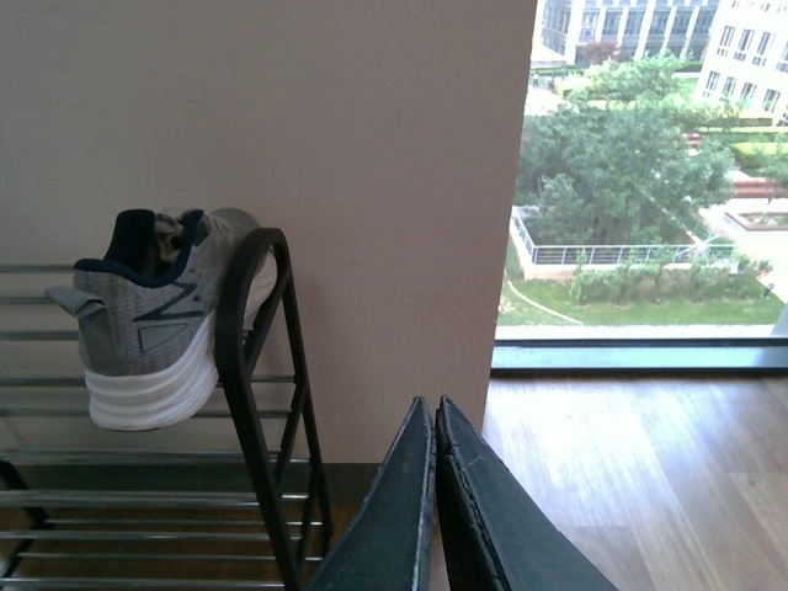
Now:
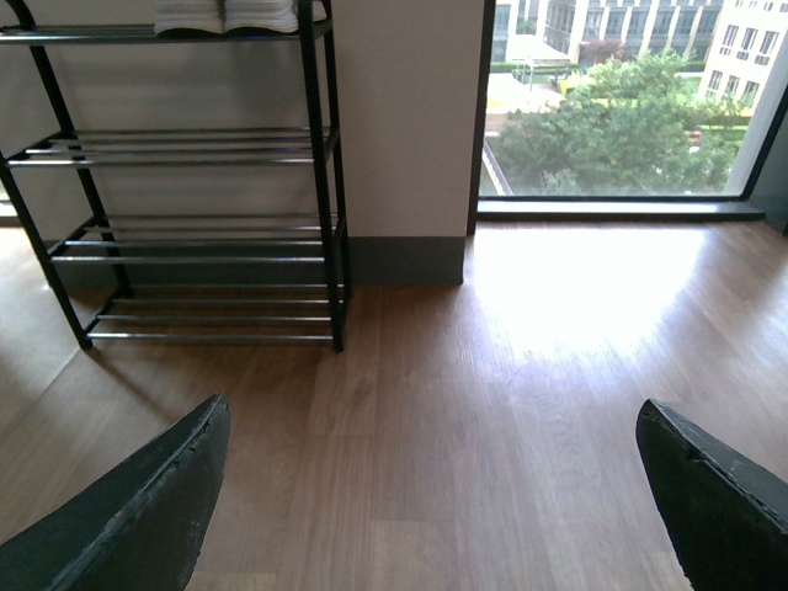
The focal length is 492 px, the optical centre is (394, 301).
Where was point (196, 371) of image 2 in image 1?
hidden
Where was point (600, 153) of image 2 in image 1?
[598, 159]
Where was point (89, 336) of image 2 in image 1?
hidden
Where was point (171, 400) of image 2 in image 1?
hidden
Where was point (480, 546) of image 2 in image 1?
hidden
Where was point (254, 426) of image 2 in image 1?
hidden
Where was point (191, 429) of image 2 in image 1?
on the gripper
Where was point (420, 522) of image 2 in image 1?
hidden
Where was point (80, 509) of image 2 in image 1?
on the gripper
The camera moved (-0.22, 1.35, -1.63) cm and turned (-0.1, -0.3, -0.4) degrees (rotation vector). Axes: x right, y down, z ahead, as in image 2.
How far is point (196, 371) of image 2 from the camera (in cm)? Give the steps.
Same point in image 1: hidden, so can't triangulate
Depth ≈ 86.2 cm
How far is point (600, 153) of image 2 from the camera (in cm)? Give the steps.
Same point in image 1: (598, 159)
Lens distortion: small
With the camera's turn undone = (598, 159) rotated by (0.1, 0.3, 0.4) degrees = (602, 159)
Disparity in y = 159 - 153 = 6 px, too small to triangulate
Depth ≈ 135.1 cm
